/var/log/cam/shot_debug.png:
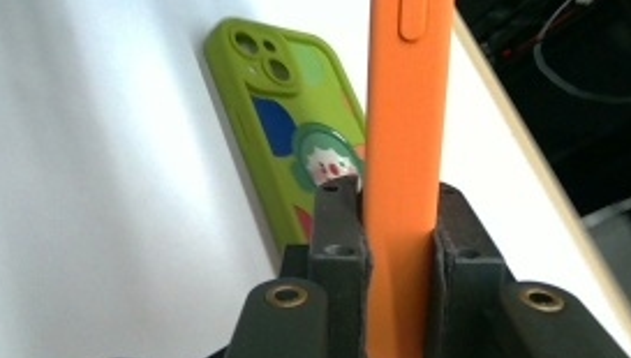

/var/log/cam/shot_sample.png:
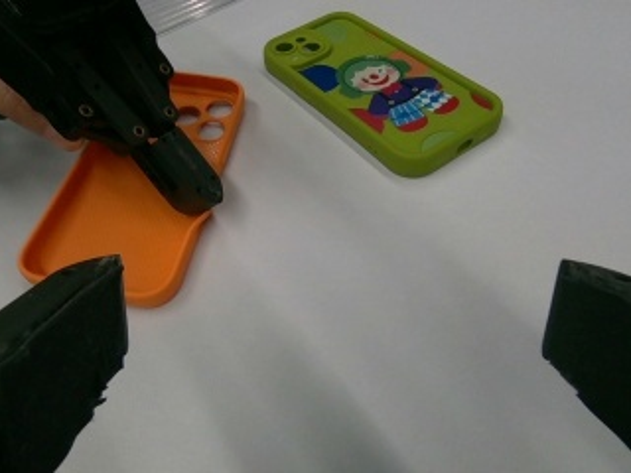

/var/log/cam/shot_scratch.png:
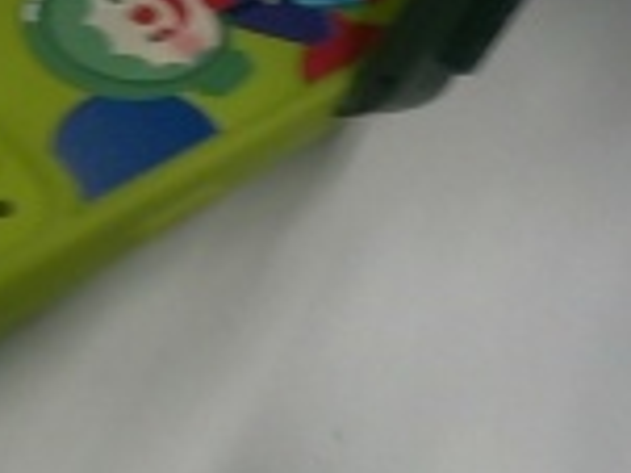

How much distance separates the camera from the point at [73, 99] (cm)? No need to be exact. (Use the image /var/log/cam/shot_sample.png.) roughly 18 centimetres
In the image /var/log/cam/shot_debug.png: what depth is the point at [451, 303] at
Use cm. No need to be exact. roughly 7 centimetres
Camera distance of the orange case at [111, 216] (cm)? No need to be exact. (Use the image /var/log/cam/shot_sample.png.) roughly 22 centimetres
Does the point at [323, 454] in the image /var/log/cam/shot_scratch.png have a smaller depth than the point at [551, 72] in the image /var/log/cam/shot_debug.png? yes
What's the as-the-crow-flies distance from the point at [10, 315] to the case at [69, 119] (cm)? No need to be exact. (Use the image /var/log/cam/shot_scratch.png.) roughly 4 centimetres
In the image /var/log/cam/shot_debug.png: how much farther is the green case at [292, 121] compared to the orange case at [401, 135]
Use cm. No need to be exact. roughly 15 centimetres
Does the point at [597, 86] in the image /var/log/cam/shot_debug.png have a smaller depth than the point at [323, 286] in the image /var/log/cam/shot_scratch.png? no
